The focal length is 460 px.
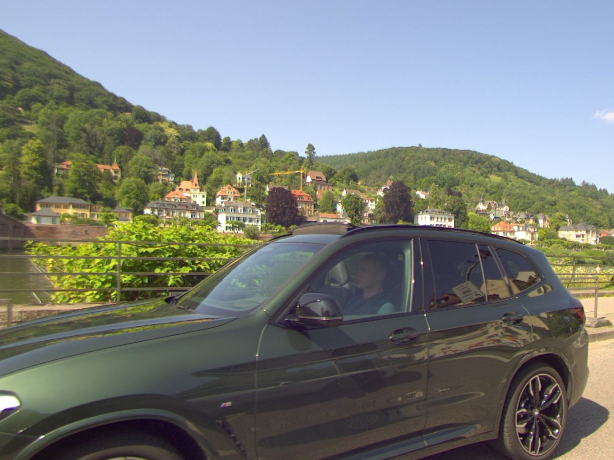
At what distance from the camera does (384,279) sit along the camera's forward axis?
328 centimetres

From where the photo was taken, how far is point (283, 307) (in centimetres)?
239

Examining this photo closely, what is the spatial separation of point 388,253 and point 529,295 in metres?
1.16

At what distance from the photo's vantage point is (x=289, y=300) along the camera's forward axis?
8.44ft

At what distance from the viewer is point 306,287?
254 cm

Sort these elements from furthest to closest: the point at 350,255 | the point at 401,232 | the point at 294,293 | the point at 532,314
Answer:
the point at 532,314 > the point at 401,232 > the point at 350,255 > the point at 294,293

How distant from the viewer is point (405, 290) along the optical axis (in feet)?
11.0

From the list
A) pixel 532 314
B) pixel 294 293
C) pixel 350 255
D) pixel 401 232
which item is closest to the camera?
pixel 294 293

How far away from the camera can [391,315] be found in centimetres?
276

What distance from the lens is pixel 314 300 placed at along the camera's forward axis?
242 cm

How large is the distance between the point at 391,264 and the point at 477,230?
2.31ft

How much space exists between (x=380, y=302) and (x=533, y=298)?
120cm

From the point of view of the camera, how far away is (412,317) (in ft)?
9.30

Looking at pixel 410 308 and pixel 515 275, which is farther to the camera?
pixel 515 275

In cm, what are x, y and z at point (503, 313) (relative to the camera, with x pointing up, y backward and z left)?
(-57, -321, -141)

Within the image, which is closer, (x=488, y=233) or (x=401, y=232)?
(x=401, y=232)

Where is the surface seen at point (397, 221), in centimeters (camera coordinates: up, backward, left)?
(6, -347, -68)

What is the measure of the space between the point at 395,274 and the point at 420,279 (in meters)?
0.20

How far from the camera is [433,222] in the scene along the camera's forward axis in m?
3.42

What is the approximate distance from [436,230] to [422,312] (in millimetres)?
644

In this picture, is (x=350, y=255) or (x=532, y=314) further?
(x=532, y=314)

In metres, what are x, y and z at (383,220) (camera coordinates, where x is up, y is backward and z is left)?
(0.07, -3.38, -0.57)

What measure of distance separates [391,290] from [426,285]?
437mm
